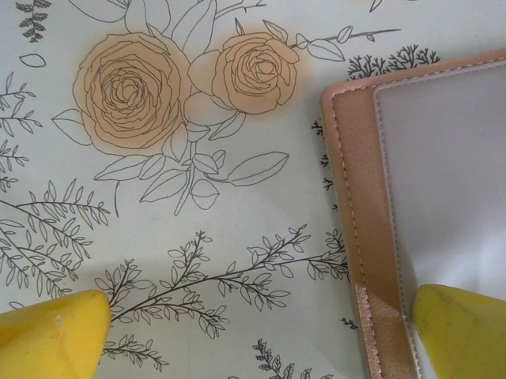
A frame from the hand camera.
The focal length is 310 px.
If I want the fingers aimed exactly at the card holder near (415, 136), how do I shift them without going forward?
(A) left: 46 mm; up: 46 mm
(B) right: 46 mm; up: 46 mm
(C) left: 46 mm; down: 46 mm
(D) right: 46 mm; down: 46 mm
(B)
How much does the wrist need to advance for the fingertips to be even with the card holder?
21 mm
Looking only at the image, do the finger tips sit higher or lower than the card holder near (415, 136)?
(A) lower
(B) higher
(A)
